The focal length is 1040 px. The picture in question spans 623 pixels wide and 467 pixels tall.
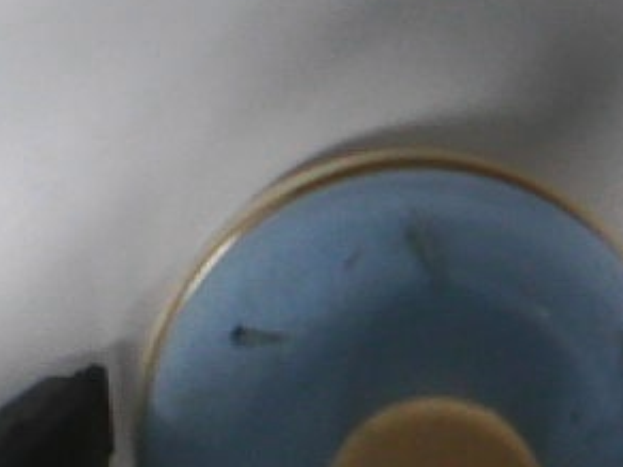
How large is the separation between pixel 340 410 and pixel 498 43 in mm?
53

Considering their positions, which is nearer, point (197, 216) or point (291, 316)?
point (291, 316)

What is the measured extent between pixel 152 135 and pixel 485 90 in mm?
40

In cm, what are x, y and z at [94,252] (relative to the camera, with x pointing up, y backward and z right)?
(-0.2, -12.9, -2.6)

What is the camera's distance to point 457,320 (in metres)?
0.096

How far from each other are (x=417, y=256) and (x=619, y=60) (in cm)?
4.4

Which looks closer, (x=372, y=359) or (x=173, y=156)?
(x=372, y=359)

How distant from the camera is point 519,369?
94 millimetres

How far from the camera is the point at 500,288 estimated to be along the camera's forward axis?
97 millimetres

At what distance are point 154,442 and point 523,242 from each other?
0.041 m

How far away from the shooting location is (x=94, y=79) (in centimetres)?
12.8

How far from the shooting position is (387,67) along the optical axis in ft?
0.414

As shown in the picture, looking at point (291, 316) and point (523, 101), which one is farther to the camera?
point (523, 101)

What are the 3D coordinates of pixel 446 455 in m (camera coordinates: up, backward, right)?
(-0.019, -0.091, 0.012)

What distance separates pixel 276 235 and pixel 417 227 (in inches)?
0.58

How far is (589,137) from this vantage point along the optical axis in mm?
126

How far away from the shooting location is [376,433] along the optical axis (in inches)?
3.62

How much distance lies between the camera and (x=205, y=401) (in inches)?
3.98

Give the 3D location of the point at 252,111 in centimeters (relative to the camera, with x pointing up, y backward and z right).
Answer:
(1.5, -12.7, -0.7)

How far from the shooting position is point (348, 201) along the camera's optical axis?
0.105m

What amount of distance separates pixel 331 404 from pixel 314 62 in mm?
47
